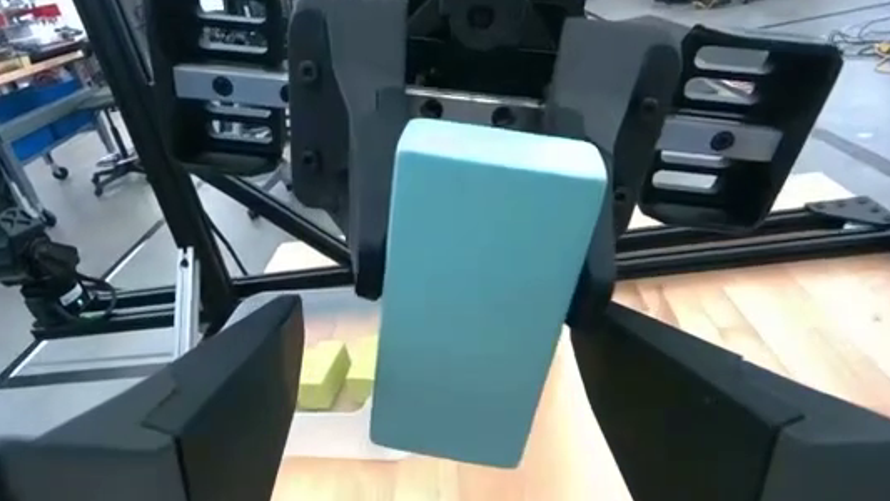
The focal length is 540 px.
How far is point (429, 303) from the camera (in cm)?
8.6
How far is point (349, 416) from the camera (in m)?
0.407
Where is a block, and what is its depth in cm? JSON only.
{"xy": [500, 191], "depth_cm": 7.7}
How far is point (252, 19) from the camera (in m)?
0.157
